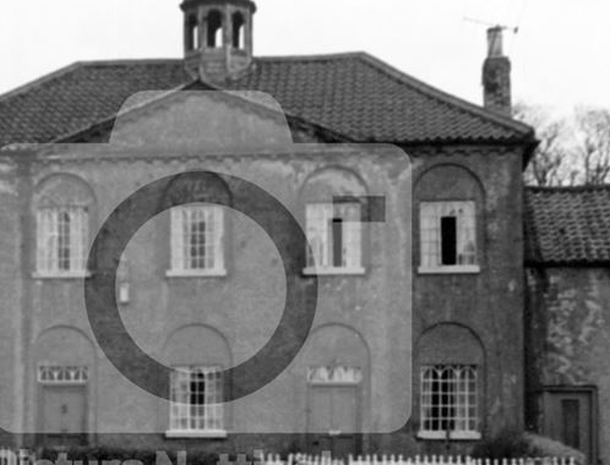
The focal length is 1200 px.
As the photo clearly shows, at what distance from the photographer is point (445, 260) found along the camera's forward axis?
29203 millimetres

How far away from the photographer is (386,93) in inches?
1245

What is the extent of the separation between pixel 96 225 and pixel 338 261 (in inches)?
233

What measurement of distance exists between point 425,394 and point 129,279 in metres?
7.60

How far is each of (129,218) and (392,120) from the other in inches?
273

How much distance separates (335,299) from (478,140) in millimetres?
5102

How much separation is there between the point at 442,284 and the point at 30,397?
10.3 meters

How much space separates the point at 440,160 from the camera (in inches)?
1152

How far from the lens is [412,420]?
92.8ft

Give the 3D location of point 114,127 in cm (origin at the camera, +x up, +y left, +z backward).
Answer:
(254, 461, -2890)

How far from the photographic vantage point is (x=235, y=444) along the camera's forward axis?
28.0m

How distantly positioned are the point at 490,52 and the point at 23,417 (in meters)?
16.3

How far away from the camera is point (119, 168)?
1139 inches

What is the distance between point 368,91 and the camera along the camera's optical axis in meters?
31.9

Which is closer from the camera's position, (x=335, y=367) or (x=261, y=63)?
(x=335, y=367)

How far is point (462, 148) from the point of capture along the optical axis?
29.2 metres

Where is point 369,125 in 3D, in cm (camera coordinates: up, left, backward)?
(263, -156, -2988)

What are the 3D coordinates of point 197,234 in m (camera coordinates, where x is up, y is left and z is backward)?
(-0.04, 2.59, -28.95)

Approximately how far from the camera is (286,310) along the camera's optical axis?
28448mm
